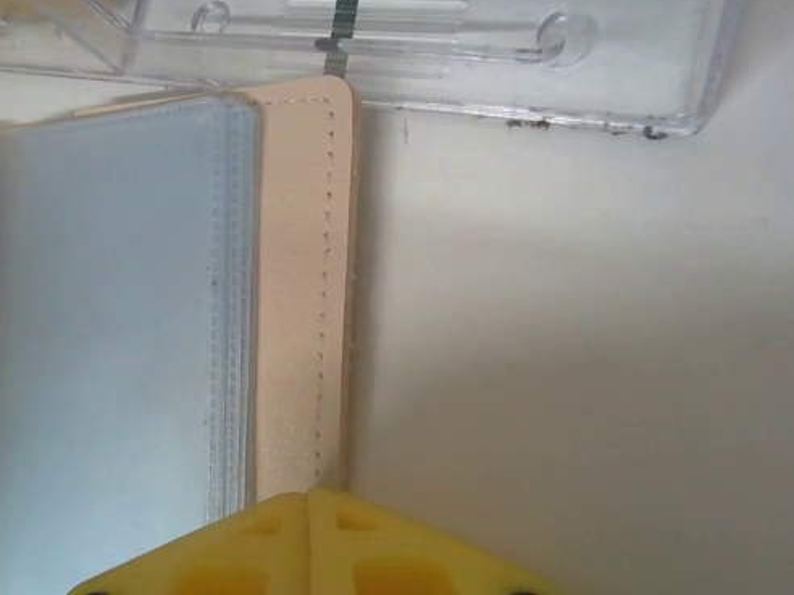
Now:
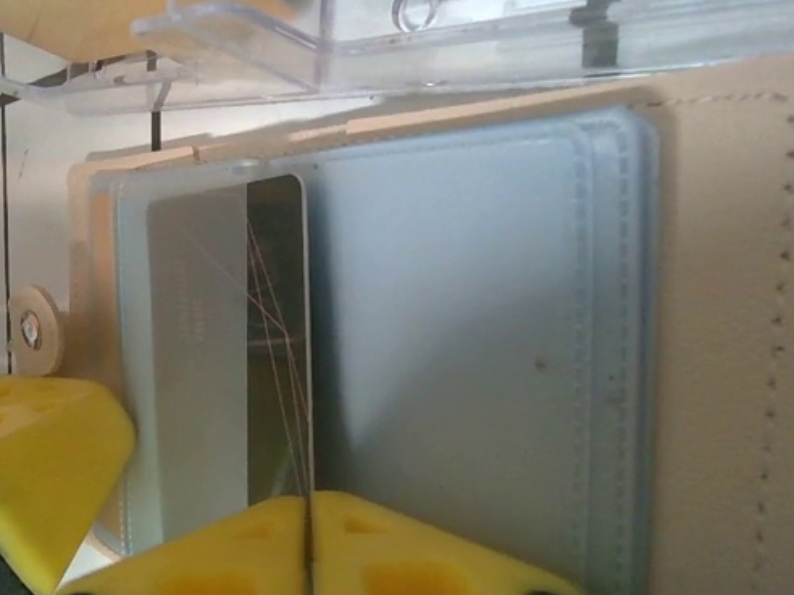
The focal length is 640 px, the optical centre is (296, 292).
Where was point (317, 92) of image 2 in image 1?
[122, 74]
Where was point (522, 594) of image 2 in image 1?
on the gripper
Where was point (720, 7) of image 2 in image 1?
[402, 62]
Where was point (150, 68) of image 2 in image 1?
out of view
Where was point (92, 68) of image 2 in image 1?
out of view
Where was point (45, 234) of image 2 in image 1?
out of view
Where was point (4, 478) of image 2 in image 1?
out of view
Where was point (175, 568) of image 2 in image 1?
on the gripper
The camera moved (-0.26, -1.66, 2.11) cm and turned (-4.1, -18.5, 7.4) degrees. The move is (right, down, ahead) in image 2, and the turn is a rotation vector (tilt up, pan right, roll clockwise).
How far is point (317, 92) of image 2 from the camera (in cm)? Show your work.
Same point in image 1: (122, 74)
Lens distortion: small
With the camera's turn undone = (122, 74) rotated by (4.1, 18.5, -7.4) degrees = (302, 42)
Shift in y = 42 − 92 = -50 px
Pixels from centre = 42 − 292 = -250 px
Depth = (focal length × move down − pixels from centre × move ahead) ÷ shift = (640 × (-1.66) − (-250) × 2.11) ÷ (-50) = (-1062.4 − (-527.5)) ÷ (-50) = -534.9 ÷ (-50) = 10.7 cm
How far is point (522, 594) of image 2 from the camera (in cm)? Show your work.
Same point in image 1: it moves with the camera, so can't triangulate
Estimated depth ≈ 6.2 cm
